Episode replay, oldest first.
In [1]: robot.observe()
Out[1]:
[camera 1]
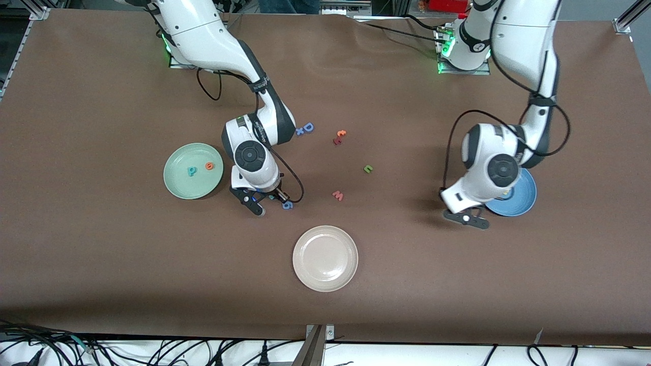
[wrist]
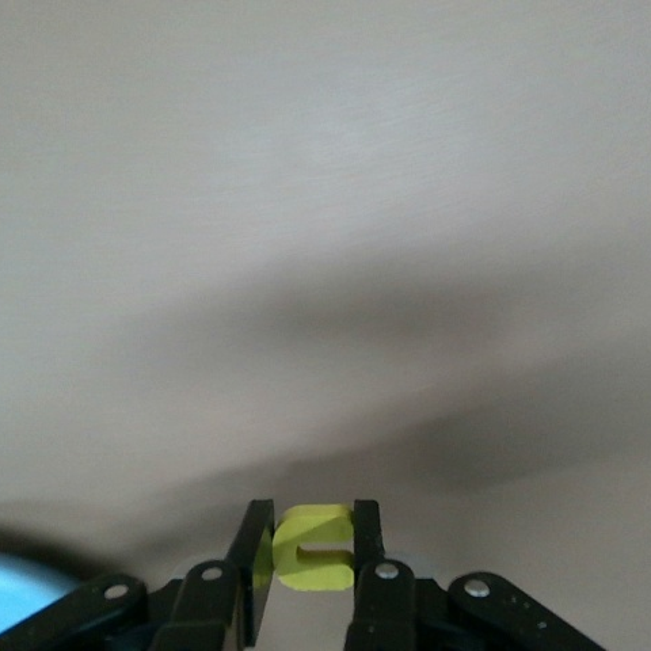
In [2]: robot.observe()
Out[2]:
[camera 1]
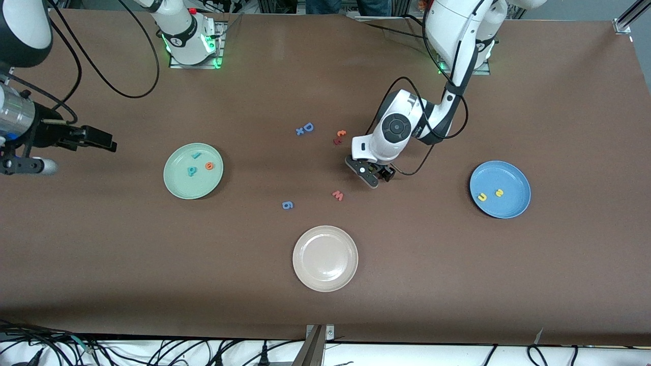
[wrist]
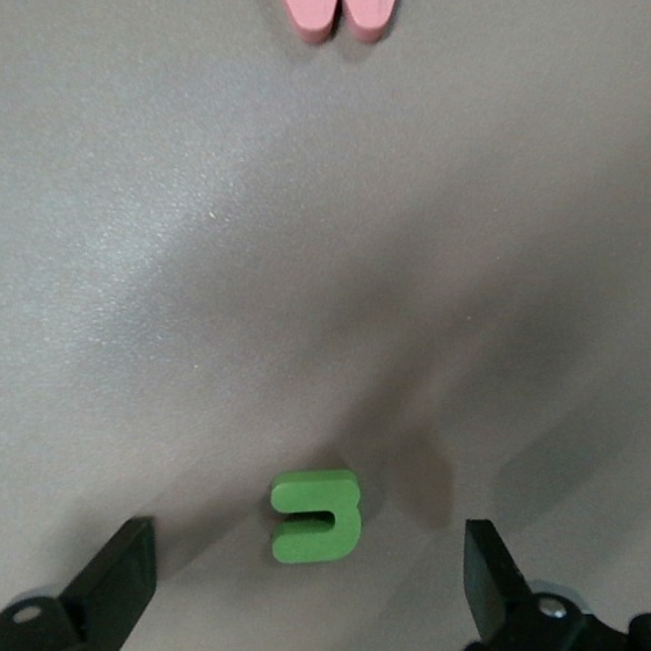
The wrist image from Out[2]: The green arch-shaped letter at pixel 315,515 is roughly 2.3cm across.
